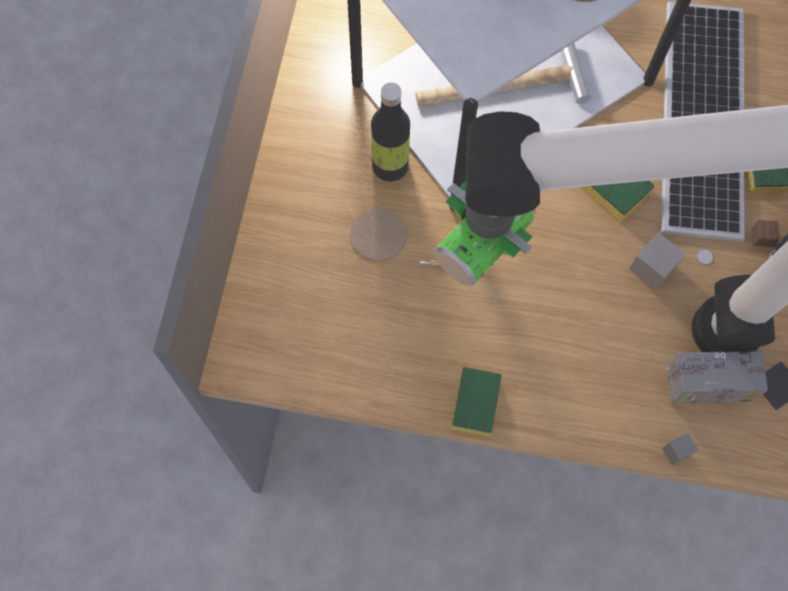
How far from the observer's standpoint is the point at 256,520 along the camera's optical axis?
240.7 cm

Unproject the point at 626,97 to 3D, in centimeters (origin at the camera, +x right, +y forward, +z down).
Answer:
(38.9, 177.3, -33.3)

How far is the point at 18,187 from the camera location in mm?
2686

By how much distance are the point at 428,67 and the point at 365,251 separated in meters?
0.348

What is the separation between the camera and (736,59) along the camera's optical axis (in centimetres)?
178.0

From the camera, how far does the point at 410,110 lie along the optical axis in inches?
68.92

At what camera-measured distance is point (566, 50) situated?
1.764 metres

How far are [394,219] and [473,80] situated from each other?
13.38 inches

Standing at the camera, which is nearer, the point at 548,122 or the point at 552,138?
the point at 552,138

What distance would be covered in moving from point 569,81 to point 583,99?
0.128 ft

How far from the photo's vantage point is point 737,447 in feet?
5.158

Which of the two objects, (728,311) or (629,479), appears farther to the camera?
(629,479)

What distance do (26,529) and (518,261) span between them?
1388mm

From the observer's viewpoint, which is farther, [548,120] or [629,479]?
[629,479]

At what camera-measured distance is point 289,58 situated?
5.885ft

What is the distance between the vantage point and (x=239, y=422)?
78.33 inches

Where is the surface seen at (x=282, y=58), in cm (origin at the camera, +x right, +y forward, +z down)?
(-19.0, 178.9, -40.2)
